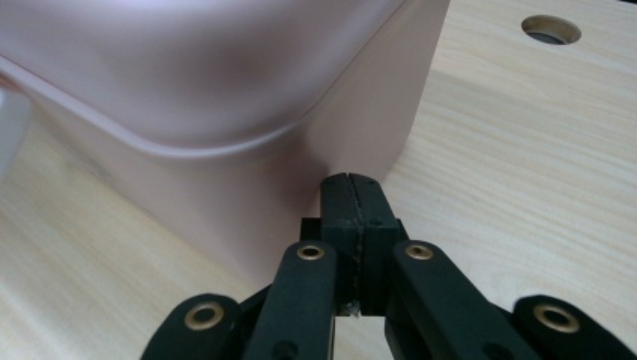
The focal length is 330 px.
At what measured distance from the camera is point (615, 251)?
176mm

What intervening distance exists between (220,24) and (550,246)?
200mm

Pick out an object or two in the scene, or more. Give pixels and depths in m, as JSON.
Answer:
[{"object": "box", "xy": [226, 113], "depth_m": 0.069}]

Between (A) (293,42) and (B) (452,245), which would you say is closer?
(A) (293,42)

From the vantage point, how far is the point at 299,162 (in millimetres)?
86

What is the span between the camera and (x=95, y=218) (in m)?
0.201

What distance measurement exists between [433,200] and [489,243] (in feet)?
0.126

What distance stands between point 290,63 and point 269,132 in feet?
0.052

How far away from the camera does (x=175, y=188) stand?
0.086 metres

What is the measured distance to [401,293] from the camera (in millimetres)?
67

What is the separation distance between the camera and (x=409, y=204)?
0.649ft

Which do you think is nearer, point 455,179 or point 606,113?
point 455,179

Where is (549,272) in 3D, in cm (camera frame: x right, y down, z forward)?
(12.3, 4.9, 17.2)

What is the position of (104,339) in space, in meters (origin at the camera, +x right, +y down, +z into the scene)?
(-0.106, 0.079, 0.161)

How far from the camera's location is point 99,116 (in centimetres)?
7.9

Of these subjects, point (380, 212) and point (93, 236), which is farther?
point (93, 236)

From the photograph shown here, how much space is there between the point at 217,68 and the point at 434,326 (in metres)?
0.062

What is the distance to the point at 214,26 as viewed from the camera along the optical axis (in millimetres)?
63
